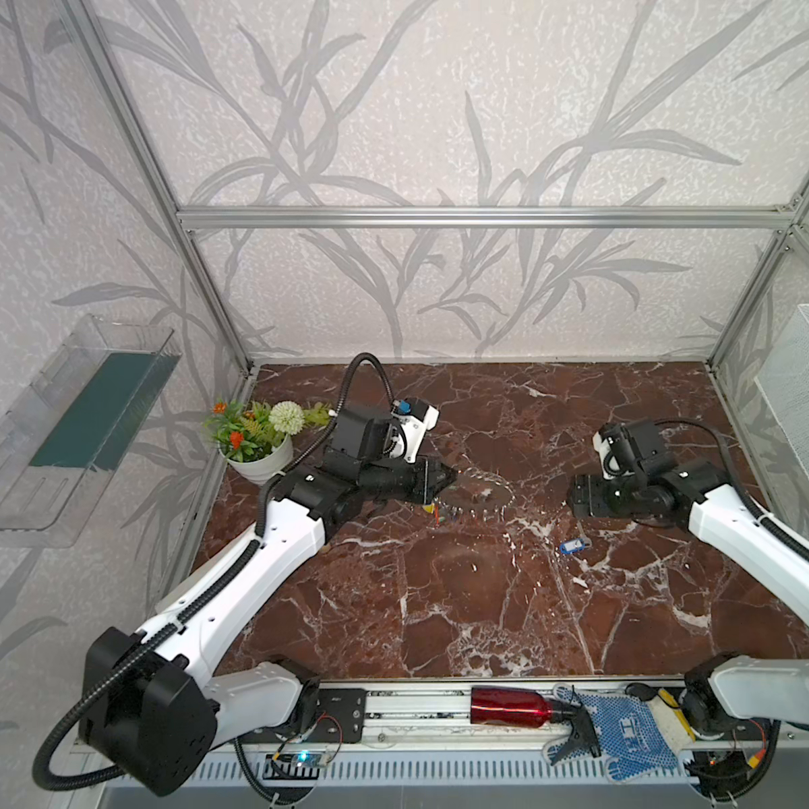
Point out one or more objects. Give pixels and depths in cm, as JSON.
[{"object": "key with blue tag", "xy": [577, 545], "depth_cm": 92.6}]
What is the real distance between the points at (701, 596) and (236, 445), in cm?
87.6
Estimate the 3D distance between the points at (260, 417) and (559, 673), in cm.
68.8
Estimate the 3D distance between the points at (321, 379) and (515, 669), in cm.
77.4
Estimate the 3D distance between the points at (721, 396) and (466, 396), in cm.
63.6
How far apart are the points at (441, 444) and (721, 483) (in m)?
0.61
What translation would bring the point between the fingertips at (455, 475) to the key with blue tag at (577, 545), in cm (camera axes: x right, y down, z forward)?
22.6, 15.2, 15.7
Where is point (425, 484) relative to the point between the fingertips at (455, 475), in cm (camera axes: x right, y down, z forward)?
-3.9, -0.3, -10.2
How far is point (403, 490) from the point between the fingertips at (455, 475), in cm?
11.8
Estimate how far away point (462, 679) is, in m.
0.79
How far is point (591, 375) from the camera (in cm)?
121.8
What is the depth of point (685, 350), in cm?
127.6
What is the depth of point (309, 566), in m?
0.91
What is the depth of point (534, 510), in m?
0.98
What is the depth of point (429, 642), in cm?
82.4
